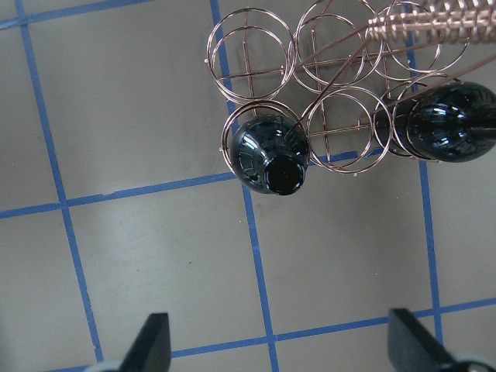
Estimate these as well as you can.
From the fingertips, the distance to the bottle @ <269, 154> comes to 11.4 centimetres.
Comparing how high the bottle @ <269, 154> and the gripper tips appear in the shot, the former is higher.
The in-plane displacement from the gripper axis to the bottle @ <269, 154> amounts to 0.1 centimetres to the right and 7.2 centimetres up.
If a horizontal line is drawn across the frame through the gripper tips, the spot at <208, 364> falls below it.
